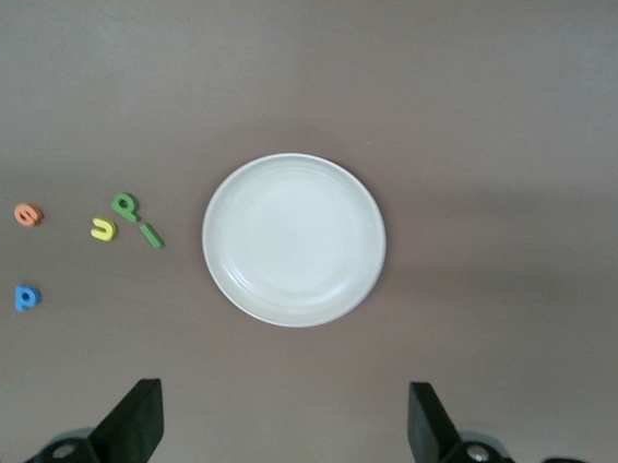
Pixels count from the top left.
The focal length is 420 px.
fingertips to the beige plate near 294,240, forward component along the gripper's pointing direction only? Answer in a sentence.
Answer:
Along the gripper's pointing direction, the beige plate near 294,240 lies ahead of the fingertips by 12.8 inches.
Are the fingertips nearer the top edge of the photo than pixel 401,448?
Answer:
Yes.
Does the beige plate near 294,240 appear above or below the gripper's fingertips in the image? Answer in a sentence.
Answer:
In the image, the beige plate near 294,240 is above the gripper's fingertips.
